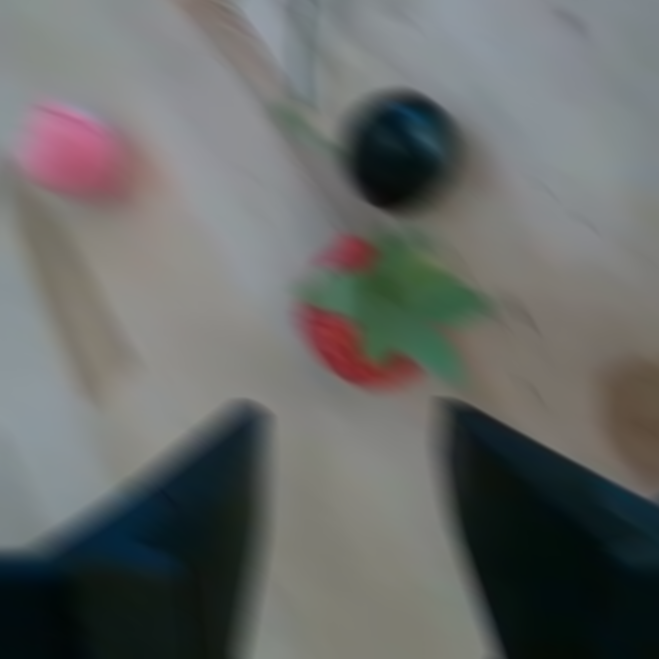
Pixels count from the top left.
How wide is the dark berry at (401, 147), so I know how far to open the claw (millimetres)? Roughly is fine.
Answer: 23
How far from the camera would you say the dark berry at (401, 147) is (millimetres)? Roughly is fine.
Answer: 122
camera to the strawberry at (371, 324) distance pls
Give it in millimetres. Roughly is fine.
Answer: 129
